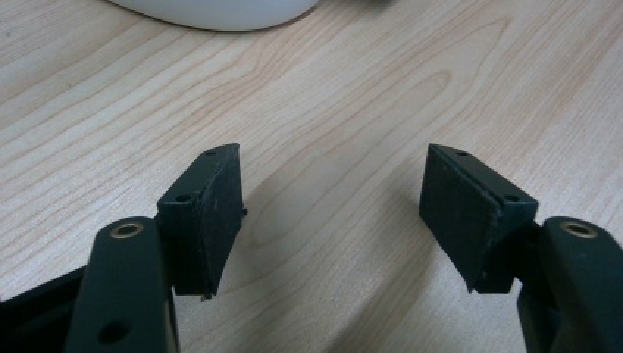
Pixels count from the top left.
distance from pixel [445, 65] to pixel [441, 227], in centimeters?
Roughly 8.3 cm in a straight line.
Any idea how far pixel [84, 143] is from pixel [400, 247], in centimeters?
Roughly 11.9 cm.
At what distance from the camera does pixel [207, 247] appear, in centimeters?
About 7.1 cm from the camera.
Determine the distance from pixel [52, 196] to pixel [207, 247]. (in centimeters)
Best guess: 7.6 cm.
Quick one: depth of pixel [84, 143], in centimeters?
It's about 11.7 cm away.
I need to know which of pixel [441, 227] and pixel [445, 65] is farther from the camera.
Pixel [445, 65], it's more distant.
What is the distance between the camera and pixel [400, 247], in centimeters?
Looks like 10.2 cm.
Pixel [556, 102] is less than 30 cm from camera, true?
Yes.
